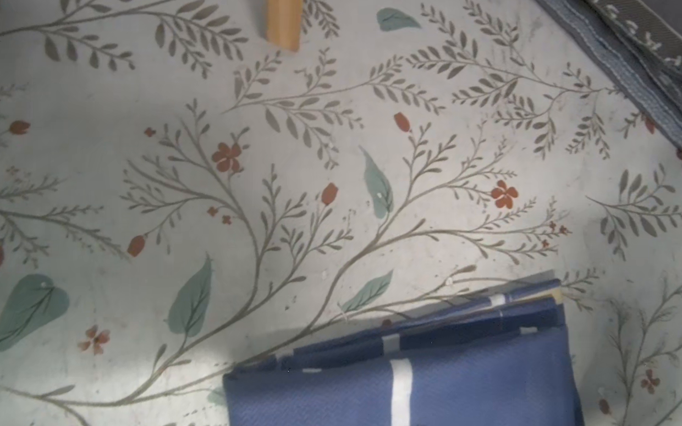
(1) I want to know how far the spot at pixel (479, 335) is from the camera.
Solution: ~17.6 cm
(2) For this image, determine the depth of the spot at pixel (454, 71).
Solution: ~19.7 cm
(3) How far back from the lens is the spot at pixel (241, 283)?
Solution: ~15.4 cm
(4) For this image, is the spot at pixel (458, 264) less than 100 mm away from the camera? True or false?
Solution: false
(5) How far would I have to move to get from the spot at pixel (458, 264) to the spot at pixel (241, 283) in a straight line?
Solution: ~10.4 cm
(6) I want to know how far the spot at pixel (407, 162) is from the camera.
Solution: ~18.4 cm
